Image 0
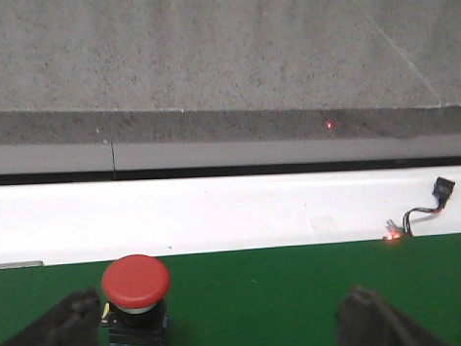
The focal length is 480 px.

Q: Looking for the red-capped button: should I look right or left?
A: Left.
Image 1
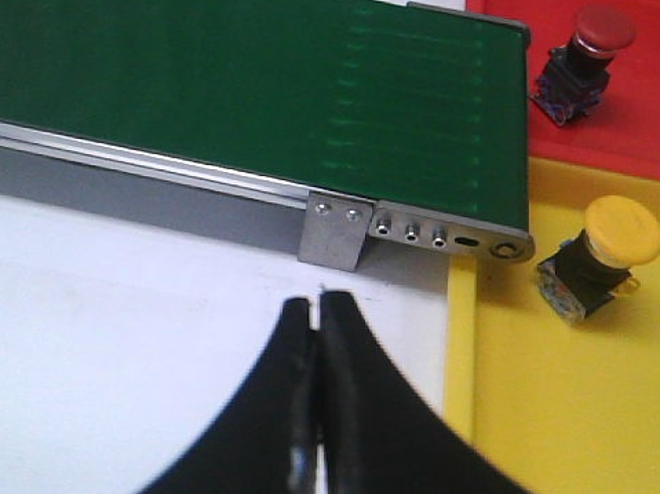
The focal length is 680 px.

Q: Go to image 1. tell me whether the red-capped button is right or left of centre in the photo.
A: Right.
